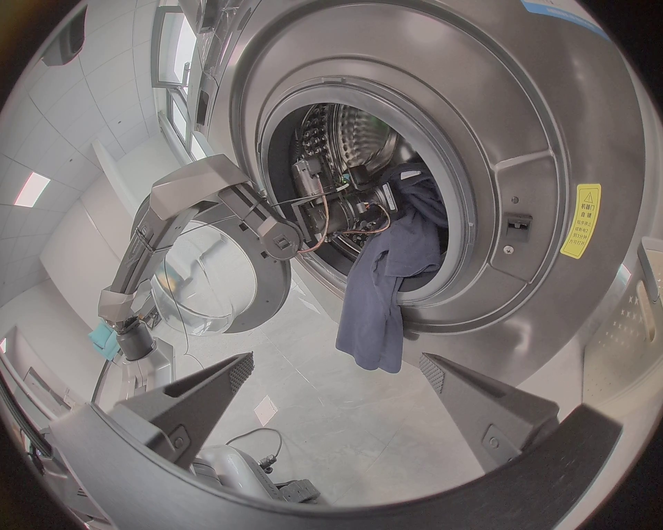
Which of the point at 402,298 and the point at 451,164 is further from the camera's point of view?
the point at 402,298

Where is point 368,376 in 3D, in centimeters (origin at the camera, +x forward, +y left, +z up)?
(48.8, -11.2, -34.5)

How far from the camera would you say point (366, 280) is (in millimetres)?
297

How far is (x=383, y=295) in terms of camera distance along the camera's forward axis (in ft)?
0.908

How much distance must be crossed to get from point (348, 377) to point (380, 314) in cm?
36.5

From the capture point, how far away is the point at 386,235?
0.904ft

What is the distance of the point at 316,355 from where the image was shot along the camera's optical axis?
0.629m

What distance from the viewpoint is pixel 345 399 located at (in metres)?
0.459

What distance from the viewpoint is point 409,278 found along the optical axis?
284 mm

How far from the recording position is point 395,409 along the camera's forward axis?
0.381 metres

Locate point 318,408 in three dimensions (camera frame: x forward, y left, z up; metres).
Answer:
(0.466, 0.042, -0.451)

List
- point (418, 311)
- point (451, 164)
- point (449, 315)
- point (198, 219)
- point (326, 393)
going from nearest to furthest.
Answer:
point (451, 164) < point (449, 315) < point (418, 311) < point (198, 219) < point (326, 393)

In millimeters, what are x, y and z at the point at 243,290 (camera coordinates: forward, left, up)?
(396, 210, -62)

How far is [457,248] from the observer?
140 millimetres

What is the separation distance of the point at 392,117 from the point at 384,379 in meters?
0.583

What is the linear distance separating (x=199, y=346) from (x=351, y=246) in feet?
4.112

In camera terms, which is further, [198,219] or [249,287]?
[249,287]

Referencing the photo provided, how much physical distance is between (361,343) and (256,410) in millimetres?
571

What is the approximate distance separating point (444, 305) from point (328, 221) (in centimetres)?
19.0

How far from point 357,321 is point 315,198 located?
22.3 cm

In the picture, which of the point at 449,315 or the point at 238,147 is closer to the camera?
the point at 449,315

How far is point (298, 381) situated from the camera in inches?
22.41

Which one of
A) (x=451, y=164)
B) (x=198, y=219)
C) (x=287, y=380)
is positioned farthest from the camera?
(x=287, y=380)
